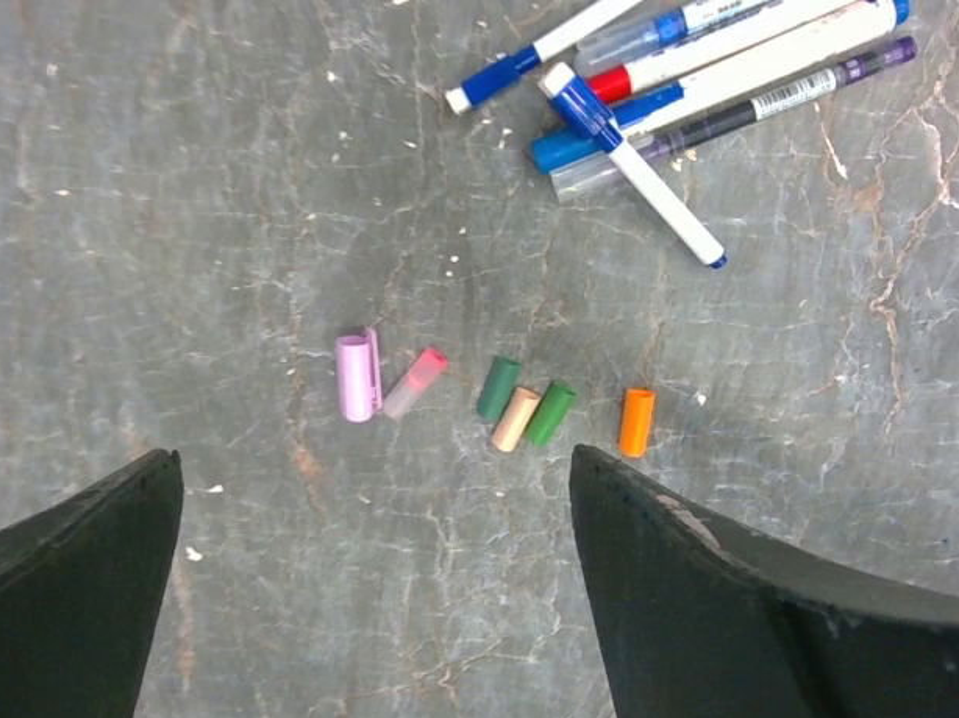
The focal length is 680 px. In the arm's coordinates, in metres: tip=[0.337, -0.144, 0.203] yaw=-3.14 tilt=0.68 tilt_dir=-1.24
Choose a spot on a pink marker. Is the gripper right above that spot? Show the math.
Pink marker: at (428, 366)
Going straight down, the gripper lands at: (474, 321)
Offset right in the image ≈ -0.020 m
Offset up in the image ≈ -0.021 m
Image right, in the arm's axes = (cos(yaw), sin(yaw)) = (cos(-3.14), sin(-3.14)) = (-1.000, -0.002)
Image up, in the arm's axes = (-sin(yaw), cos(yaw)) = (0.002, -1.000)
Move = offset right · image right + offset up · image up = -0.020 · (-1.000, -0.002) + (-0.021) · (0.002, -1.000) = (0.020, 0.021) m
Goal = tip + move = (0.337, -0.144) + (0.020, 0.021) = (0.357, -0.123) m
Length of the move = √(0.020² + 0.021²) = 0.029 m
Lined up (within 0.02 m)? 0.029 ≥ 0.02, so no
